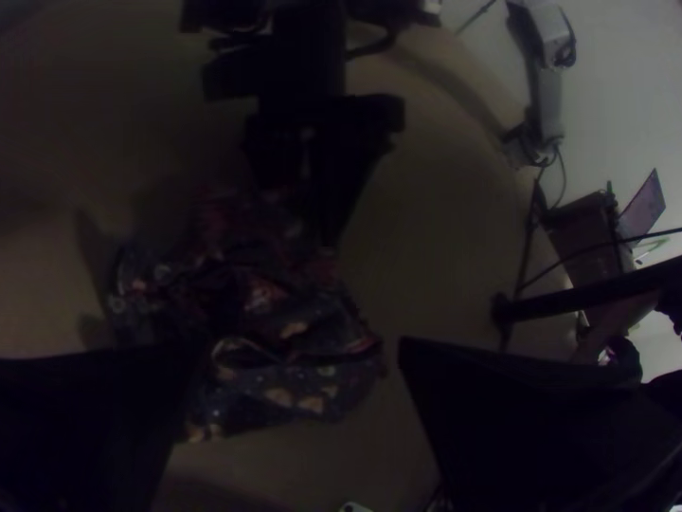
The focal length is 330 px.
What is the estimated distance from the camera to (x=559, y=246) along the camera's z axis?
2.849 ft

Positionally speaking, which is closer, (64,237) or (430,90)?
(64,237)

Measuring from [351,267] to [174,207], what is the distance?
16.6cm

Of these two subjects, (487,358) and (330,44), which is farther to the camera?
(330,44)

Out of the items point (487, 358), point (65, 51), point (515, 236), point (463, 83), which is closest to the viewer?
point (487, 358)

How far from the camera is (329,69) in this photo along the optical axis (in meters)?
0.192

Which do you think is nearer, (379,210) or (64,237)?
(64,237)

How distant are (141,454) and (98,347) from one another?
0.580ft

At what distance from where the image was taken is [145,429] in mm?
60

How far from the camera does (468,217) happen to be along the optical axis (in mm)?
417

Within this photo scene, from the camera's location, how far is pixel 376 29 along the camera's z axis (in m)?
0.471

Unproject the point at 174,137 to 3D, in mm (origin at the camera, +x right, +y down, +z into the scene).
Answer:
(-146, -109, 252)

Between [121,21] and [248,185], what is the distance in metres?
0.284

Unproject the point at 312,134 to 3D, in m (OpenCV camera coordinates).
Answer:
(-0.018, -0.080, 0.205)

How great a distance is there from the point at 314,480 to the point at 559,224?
1016 mm

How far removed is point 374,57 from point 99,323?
1.601ft

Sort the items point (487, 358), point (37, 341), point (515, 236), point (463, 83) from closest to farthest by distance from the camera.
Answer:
point (487, 358) → point (37, 341) → point (515, 236) → point (463, 83)

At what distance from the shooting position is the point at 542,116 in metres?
0.448

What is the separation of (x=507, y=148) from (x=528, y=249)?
19.7 cm

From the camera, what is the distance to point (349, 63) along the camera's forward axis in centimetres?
39.8

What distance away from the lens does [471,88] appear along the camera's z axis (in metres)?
0.568

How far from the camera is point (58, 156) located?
192 millimetres

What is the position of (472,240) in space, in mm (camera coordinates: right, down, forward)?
(174, -21, 408)
